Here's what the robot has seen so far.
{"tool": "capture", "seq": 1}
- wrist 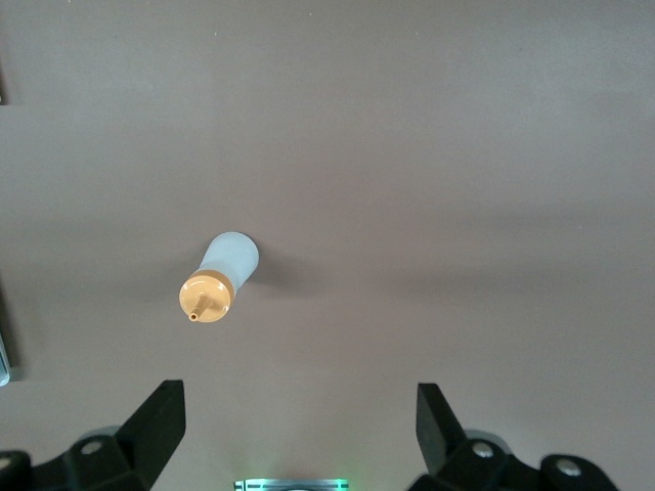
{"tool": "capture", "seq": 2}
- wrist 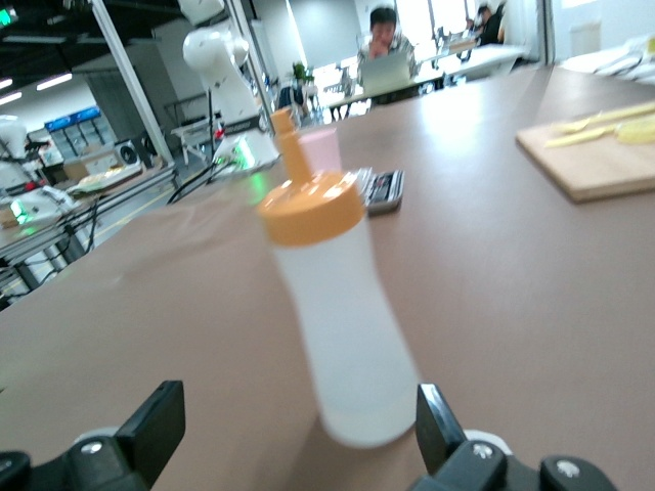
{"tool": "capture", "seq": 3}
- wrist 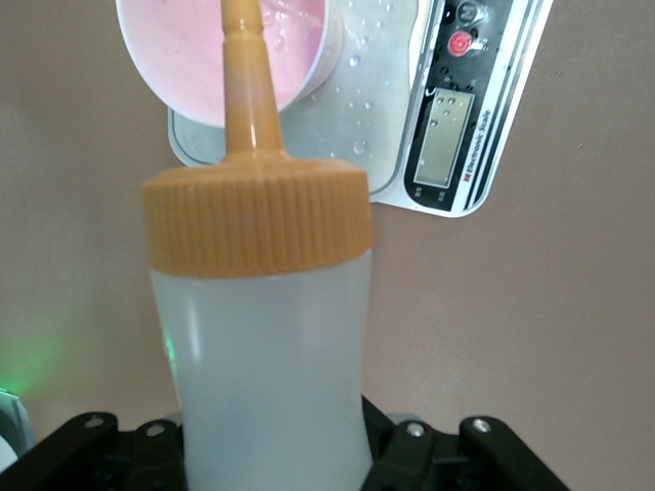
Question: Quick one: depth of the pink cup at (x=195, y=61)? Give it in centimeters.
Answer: 16.9 centimetres

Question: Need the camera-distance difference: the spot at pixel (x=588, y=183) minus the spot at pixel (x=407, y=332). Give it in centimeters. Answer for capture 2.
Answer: 12.5 centimetres

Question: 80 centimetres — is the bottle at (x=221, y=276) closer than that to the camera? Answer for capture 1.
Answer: yes

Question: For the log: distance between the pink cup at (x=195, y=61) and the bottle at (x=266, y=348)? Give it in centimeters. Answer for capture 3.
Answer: 14.3 centimetres

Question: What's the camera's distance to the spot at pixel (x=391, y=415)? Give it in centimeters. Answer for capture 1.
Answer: 64.1 centimetres

